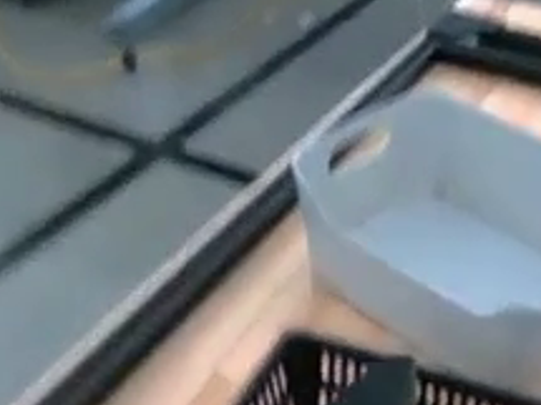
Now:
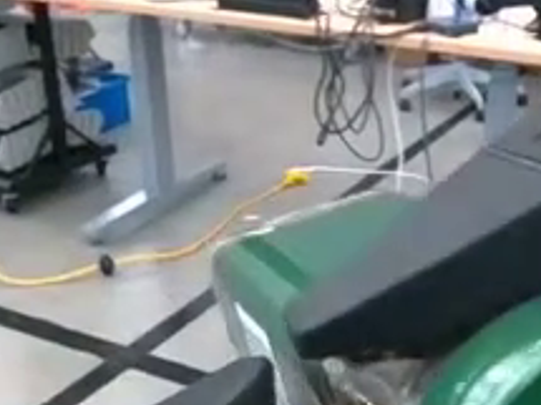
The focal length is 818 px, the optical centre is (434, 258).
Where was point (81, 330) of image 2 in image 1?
[111, 123]
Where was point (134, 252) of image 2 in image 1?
[154, 48]
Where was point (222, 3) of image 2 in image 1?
out of view
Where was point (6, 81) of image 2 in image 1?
out of view
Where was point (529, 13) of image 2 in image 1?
out of view
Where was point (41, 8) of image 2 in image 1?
out of view
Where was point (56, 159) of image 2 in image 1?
out of view
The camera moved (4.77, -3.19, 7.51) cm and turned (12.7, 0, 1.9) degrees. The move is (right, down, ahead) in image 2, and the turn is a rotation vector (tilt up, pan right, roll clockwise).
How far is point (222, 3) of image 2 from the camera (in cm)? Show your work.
Match in image 1: out of view, so can't triangulate
Depth by eye: about 211.6 cm
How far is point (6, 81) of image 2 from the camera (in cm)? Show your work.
Match in image 1: out of view, so can't triangulate
Depth by eye: about 267.1 cm
